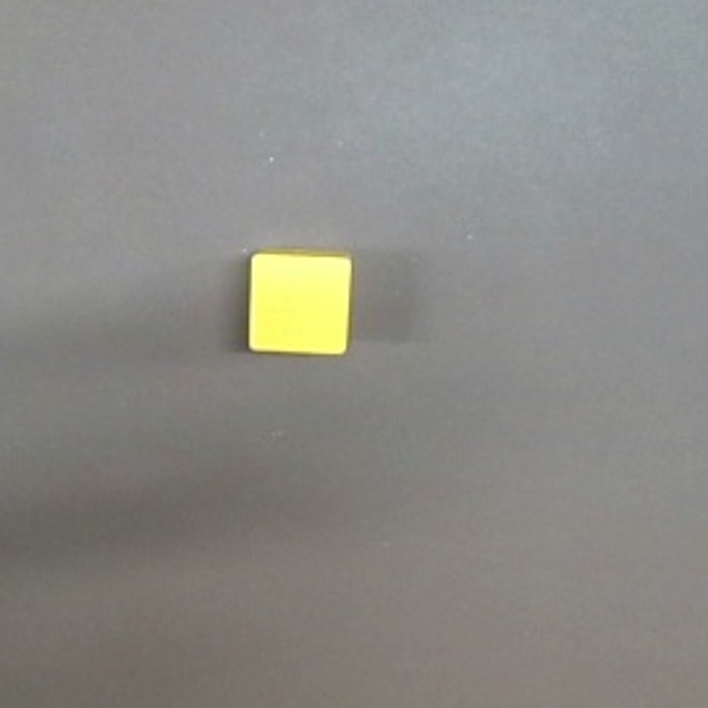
What is the distance between the camera and the block at [302, 300]? Use mm. Roughly is fine.
520 mm
90 mm wide hole, the block at [302, 300] pass or not
(Y/N)
Y
